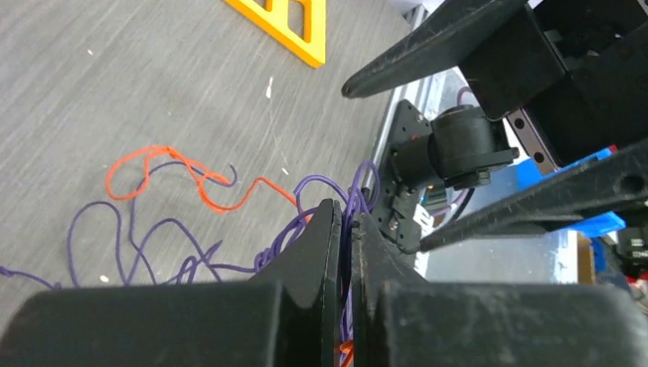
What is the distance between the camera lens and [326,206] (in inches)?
5.51

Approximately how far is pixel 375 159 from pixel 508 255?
33.4 cm

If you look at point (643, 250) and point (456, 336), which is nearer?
point (456, 336)

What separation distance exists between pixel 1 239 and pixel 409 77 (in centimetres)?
27.2

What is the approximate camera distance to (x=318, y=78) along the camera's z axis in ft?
1.643

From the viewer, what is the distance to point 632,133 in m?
0.163

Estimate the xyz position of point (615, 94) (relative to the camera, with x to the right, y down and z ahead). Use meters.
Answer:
(0.118, -0.036, 0.163)

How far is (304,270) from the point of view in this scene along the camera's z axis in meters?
0.089

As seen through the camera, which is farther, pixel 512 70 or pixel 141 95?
pixel 141 95

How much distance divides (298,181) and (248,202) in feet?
0.211

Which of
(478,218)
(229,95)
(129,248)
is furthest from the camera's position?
(229,95)

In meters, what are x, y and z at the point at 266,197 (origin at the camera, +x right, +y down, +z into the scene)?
(-0.054, 0.013, 0.419)

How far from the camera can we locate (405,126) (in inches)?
22.44

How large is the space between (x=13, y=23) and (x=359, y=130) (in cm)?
34.2

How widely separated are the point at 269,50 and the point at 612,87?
362 mm

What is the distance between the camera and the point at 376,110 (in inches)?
21.94

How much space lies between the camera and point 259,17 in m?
0.447

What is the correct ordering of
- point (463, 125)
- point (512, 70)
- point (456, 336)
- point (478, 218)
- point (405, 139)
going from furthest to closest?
point (405, 139)
point (463, 125)
point (512, 70)
point (478, 218)
point (456, 336)

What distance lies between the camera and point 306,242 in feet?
0.350

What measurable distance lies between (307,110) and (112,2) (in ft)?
0.683

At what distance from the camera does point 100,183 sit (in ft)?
1.077

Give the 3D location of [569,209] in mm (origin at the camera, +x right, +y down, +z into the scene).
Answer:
(93, 10, 155)

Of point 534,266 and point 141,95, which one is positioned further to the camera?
point 534,266
